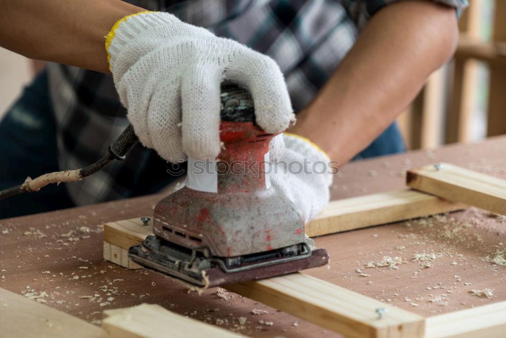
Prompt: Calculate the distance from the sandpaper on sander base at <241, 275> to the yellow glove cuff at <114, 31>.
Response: approximately 22.0 cm

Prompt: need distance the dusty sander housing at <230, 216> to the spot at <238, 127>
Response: approximately 6.5 cm

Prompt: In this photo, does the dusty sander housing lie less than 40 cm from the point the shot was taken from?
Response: no

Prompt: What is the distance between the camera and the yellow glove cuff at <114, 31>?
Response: approximately 75.0 cm

